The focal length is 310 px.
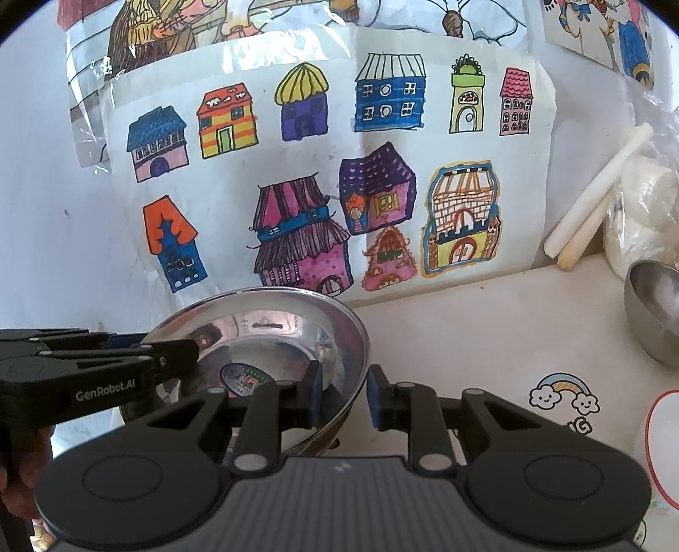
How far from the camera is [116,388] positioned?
109 mm

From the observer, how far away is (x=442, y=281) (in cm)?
28.9

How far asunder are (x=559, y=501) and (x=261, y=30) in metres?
0.258

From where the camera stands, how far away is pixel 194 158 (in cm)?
19.0

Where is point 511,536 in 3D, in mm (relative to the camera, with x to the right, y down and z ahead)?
(27, 38, 33)

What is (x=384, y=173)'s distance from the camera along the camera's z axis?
225 mm

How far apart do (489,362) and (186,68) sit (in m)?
0.304

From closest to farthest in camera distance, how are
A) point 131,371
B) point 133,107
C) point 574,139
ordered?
1. point 131,371
2. point 133,107
3. point 574,139

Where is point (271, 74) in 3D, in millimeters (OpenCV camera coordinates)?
(-48, -147, 169)

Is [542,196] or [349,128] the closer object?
[349,128]

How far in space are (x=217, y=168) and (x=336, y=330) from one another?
0.462 ft

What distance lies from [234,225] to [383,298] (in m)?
0.147

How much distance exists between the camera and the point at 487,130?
0.714 ft

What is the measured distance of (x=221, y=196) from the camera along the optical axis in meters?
0.211

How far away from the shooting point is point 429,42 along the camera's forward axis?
0.557 feet

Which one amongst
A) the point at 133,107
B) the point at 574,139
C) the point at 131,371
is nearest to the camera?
the point at 131,371

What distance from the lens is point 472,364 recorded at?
0.710ft

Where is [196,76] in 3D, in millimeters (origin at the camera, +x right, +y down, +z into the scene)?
(-99, -147, 158)

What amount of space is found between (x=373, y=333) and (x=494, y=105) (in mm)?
220

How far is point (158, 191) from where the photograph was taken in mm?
197

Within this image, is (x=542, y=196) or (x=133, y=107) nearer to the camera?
(x=133, y=107)

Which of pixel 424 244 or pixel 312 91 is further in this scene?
pixel 424 244

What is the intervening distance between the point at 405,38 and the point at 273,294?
0.209 metres
